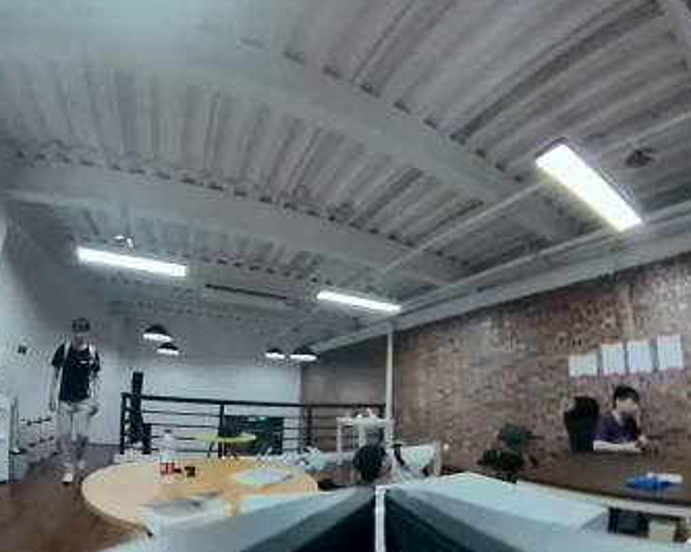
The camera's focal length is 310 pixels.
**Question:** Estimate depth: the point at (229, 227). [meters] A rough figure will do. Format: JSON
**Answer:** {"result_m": 2.91}

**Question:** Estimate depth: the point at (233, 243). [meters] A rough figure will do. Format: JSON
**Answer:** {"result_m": 3.99}

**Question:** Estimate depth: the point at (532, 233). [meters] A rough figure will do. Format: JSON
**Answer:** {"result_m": 3.25}

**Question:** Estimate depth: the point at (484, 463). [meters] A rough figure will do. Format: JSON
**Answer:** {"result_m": 2.81}

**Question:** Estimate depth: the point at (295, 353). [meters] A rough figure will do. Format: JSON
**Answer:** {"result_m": 5.06}

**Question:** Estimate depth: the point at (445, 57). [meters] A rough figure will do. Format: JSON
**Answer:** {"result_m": 1.61}

